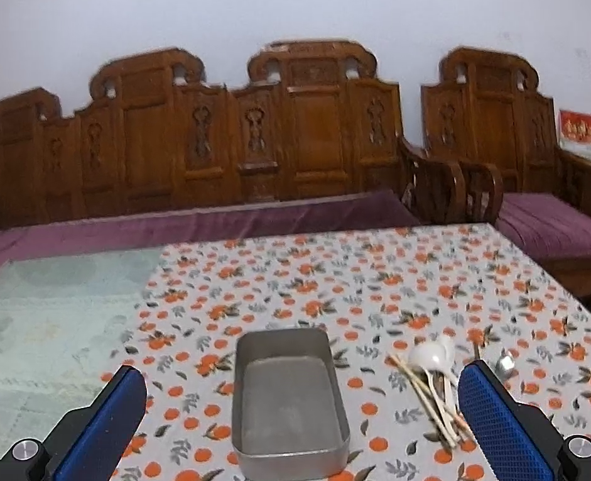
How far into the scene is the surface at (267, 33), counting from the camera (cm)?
approximately 143 centimeters
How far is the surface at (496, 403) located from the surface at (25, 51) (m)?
approximately 2.10 meters
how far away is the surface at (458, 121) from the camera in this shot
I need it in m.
approximately 1.52 meters
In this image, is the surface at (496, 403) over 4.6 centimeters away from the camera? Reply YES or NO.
YES
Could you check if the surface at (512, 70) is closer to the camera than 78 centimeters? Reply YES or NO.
NO
